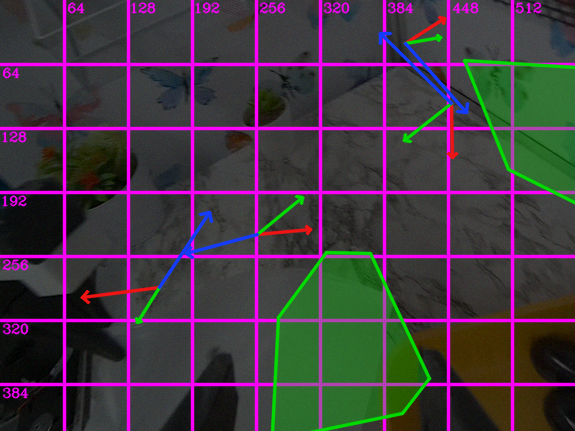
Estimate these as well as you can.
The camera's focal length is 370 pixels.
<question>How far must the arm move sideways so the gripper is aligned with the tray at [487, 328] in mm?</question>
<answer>Right: 161 mm</answer>
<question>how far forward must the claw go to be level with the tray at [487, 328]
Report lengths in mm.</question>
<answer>~189 mm</answer>
